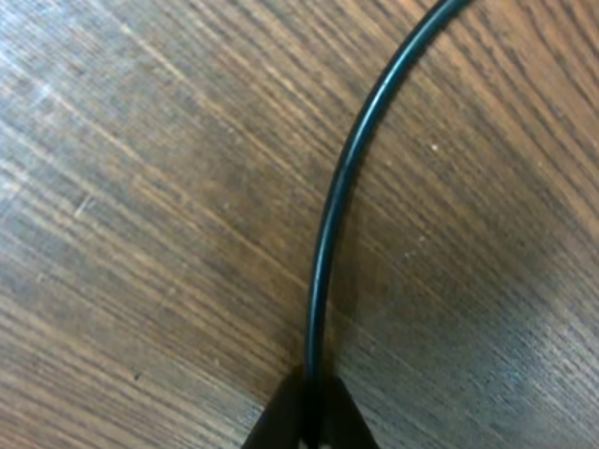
Checking: how far is the spot at pixel column 435, row 411 from my camera right now? (in m) No need to be exact.
Roughly 0.11 m.
How far is the spot at pixel column 242, row 54 from me, looking through this camera? (in m) No need to be exact.
Roughly 0.08 m.
For my depth test, please say which of the spot at pixel column 179, row 92 and the spot at pixel column 569, row 329 is the farther object.
The spot at pixel column 569, row 329.
Guess how far the spot at pixel column 429, row 253 is from the lens. (in m) No need to be exact.
Roughly 0.10 m.
How far away from the viewer does the spot at pixel column 259, row 89 sit? (in m) No need to be exact.
Roughly 0.08 m.
Please compute the straight-line distance between the spot at pixel column 429, row 253 and the spot at pixel column 435, row 411. (in m) No need to be exact.
Roughly 0.04 m.
Where along the depth axis is the spot at pixel column 170, row 199, counting from the camera? (in m) No need to be exact.
Roughly 0.09 m.
If you stretched a string from the spot at pixel column 170, row 199 straight to the spot at pixel column 569, row 329, how long would it be? (in m) No need to be exact.
Roughly 0.09 m.
